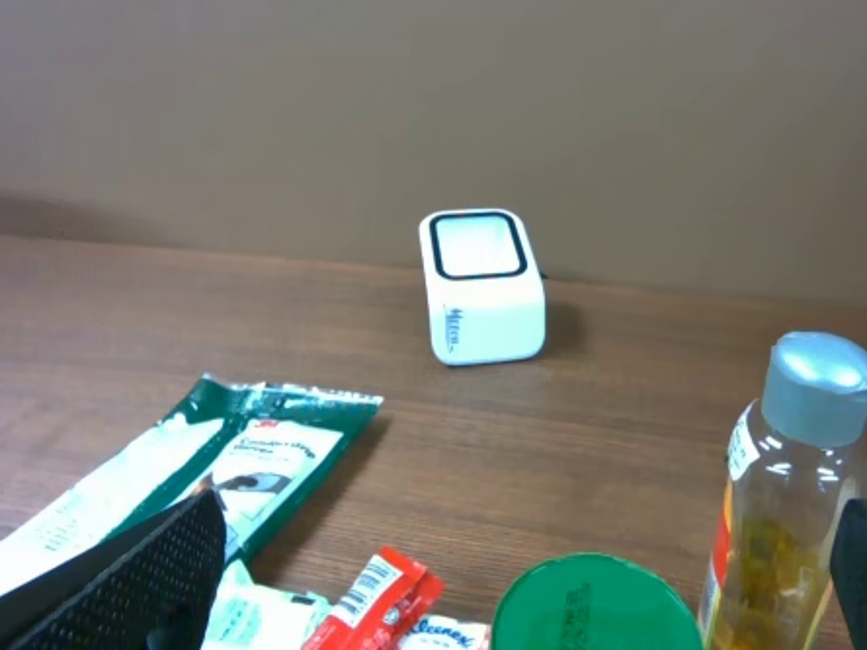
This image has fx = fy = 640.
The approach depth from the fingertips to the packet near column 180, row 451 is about 22.8cm.
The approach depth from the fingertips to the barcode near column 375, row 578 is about 11.6cm.
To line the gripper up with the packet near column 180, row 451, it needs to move 20.8cm to the left.
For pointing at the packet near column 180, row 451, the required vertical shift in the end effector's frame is down.
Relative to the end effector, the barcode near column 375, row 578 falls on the left.
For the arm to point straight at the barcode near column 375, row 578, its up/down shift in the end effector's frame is 14.3cm down.
